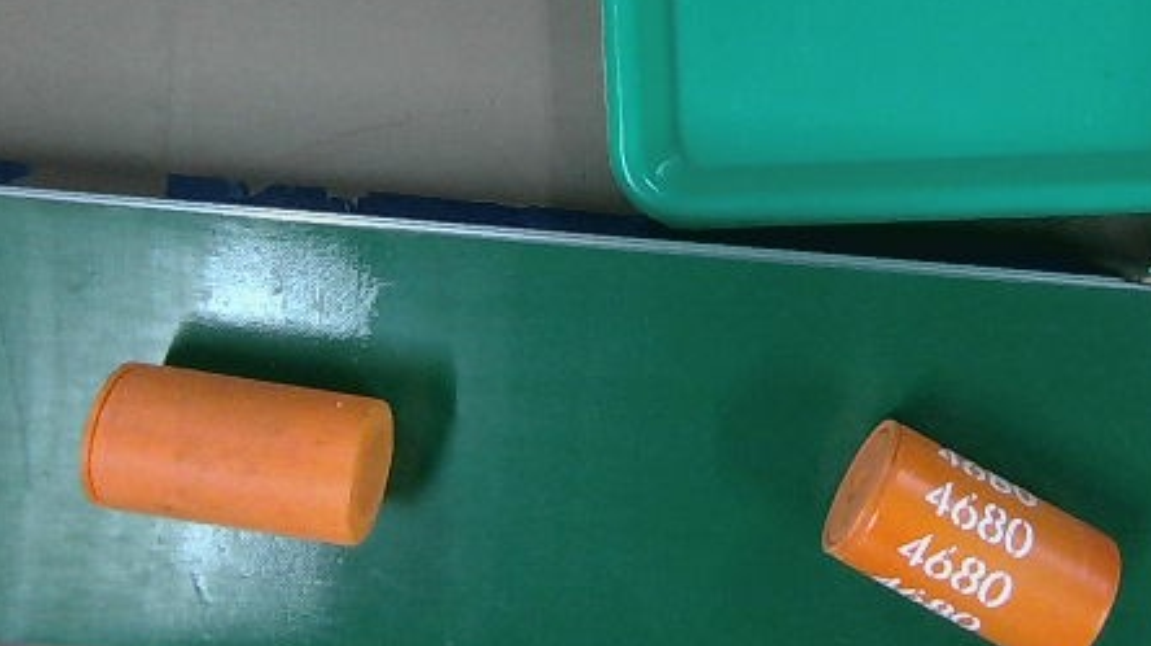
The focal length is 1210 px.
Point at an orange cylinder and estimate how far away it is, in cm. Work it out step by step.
Location: (924, 520)
Edge pixels: (843, 477), (1106, 619)
Apparent size = √((1106 - 843)² + (619 - 477)²) = 299 px
True size ≈ 9.1 cm
Distance from the camera = focal length × true size / apparent size = 1210 × 9.1 / 299 = 36.8 cm
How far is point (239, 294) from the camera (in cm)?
38.9
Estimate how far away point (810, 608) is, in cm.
40.2
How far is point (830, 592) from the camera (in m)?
0.401
